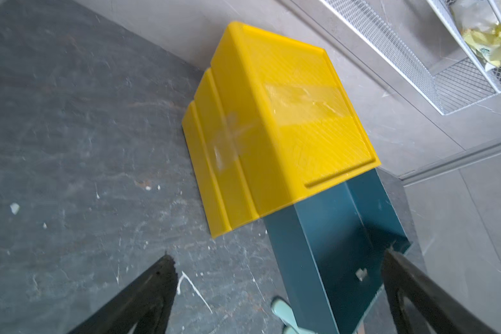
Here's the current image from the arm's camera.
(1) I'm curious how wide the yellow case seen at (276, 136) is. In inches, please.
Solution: 10.5 inches
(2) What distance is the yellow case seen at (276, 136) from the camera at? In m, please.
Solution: 0.213 meters
